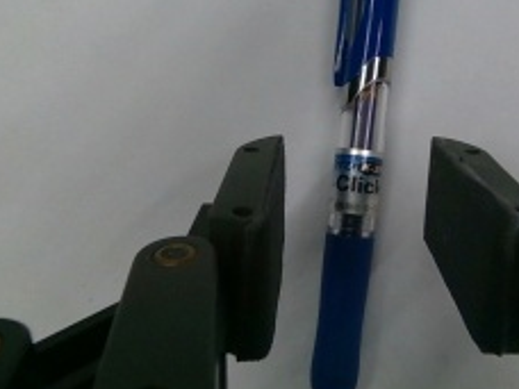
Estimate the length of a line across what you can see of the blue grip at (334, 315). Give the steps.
Actual span ≈ 1.0 cm
Edges: (319, 314), (362, 319)
Span in pixels = sqrt((362 - 319)^2 + (319 - 314)^2) = 43 px
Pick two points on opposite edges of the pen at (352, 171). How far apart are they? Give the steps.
Actual span ≈ 1.2 cm
Edges: (332, 170), (382, 174)
Span in pixels = sqrt((382 - 332)^2 + (174 - 170)^2) = 50 px
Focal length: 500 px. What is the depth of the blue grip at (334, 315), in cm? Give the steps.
Depth = focal length * actual span / span in pixels = 500 * 1.0 / 43 = 11.6 cm
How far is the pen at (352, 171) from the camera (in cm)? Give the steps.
Depth = focal length * actual span / span in pixels = 500 * 1.2 / 50 = 12.0 cm
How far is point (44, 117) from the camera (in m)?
0.133
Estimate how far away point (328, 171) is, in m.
0.128
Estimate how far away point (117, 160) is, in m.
0.132
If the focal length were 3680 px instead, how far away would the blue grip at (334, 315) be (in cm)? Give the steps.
Depth = focal length * actual span / span in pixels = 3680 * 1.0 / 43 = 85.6 cm
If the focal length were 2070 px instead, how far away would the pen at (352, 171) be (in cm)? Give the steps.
Depth = focal length * actual span / span in pixels = 2070 * 1.2 / 50 = 49.7 cm
